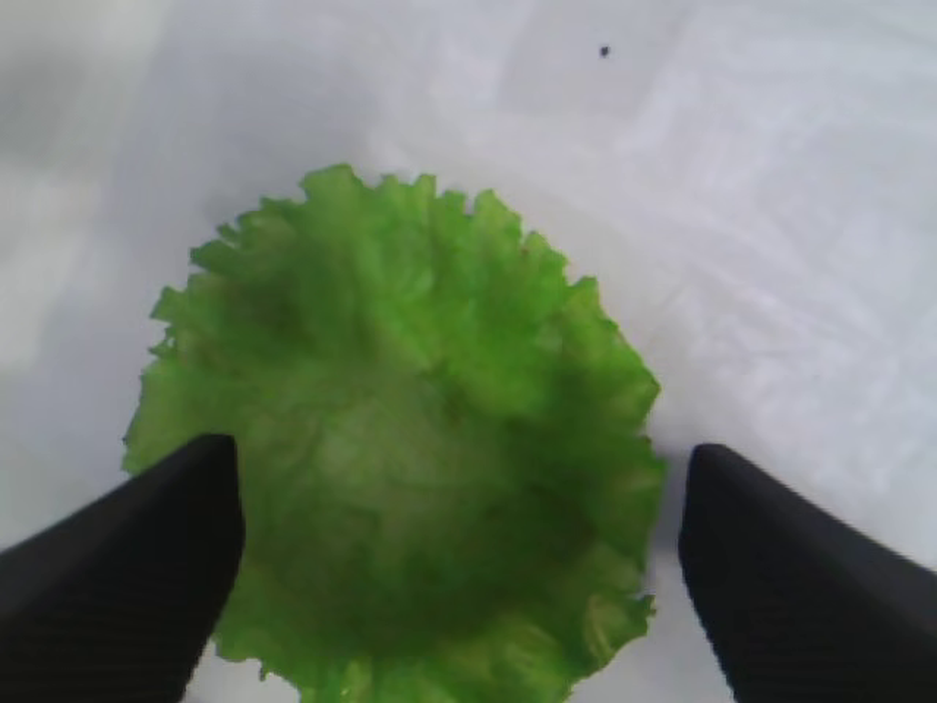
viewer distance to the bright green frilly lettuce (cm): 14
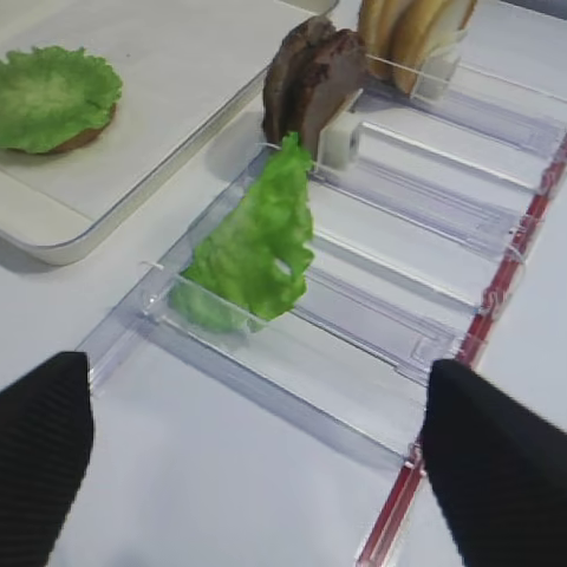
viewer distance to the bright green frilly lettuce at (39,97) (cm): 43
